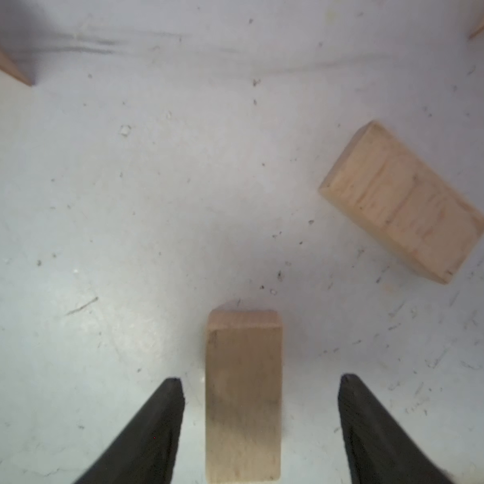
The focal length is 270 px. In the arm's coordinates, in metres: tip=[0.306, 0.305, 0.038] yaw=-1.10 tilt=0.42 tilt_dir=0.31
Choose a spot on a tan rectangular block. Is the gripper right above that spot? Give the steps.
Tan rectangular block: pixel (243, 344)
Going straight down, the gripper lands at: (260, 387)
Offset right in the image ≈ -0.005 m
Offset up in the image ≈ 0.016 m
Image right, in the arm's axes = (cos(yaw), sin(yaw)) = (cos(-1.10), sin(-1.10)) = (0.454, -0.891)
Image up, in the arm's axes = (-sin(yaw), cos(yaw)) = (0.891, 0.454)
Move = offset right * image right + offset up * image up = -0.005 * (0.454, -0.891) + 0.016 * (0.891, 0.454) = (0.012, 0.012) m
Goal = tip + move = (0.306, 0.305) + (0.012, 0.012) = (0.318, 0.317) m
Length of the move = sqrt(0.012^2 + 0.012^2) = 0.017 m
Lined up (within 0.02 m)? 0.017 < 0.02, so yes
